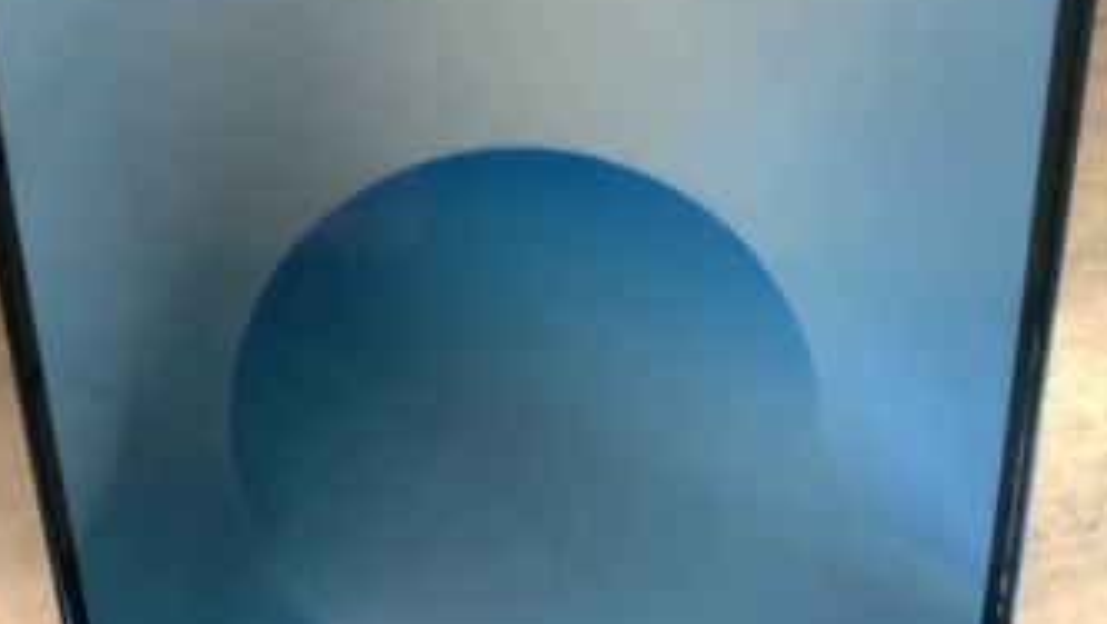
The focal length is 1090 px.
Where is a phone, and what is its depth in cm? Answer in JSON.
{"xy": [525, 51], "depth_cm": 7.0}
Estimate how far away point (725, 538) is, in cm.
8.1
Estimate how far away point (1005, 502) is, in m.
0.08
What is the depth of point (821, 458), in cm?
8.0
